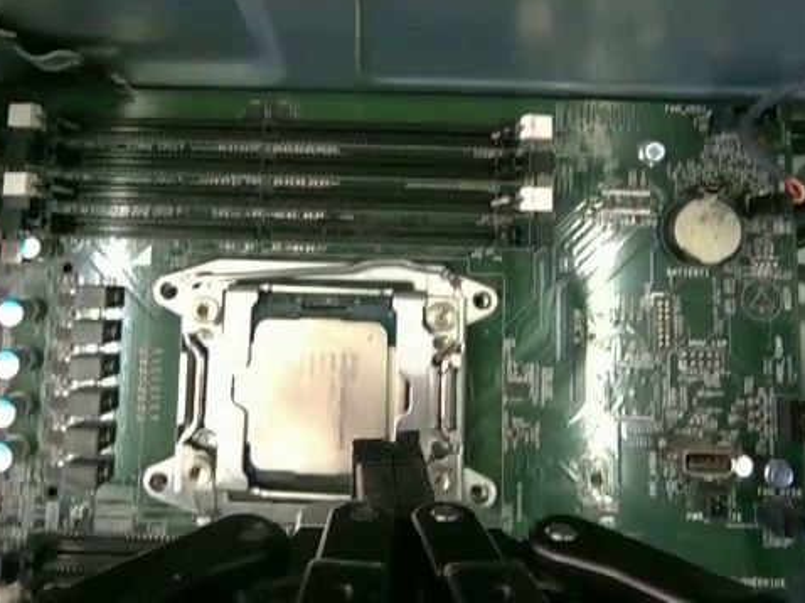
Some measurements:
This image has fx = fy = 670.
Q1. What's the actual width across the coin battery seen at 701,229?
A1. Around 2.4 centimetres.

Q2. What's the z-distance of the silvery cpu cover seen at 319,290 from the camera?
A2. Around 19.6 centimetres.

